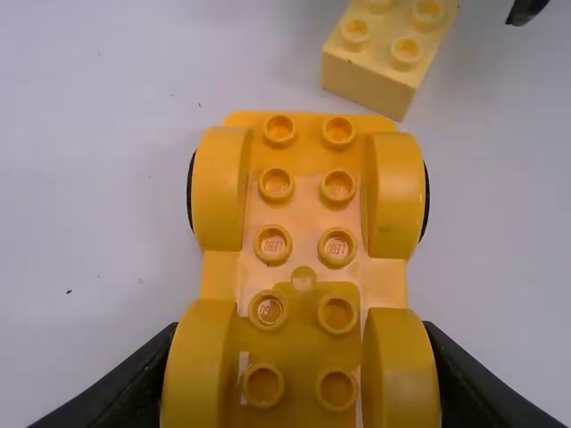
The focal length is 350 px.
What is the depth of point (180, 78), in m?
0.128
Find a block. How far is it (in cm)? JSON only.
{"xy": [381, 48], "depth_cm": 10.8}
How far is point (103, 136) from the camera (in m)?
0.123
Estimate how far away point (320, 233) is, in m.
0.090
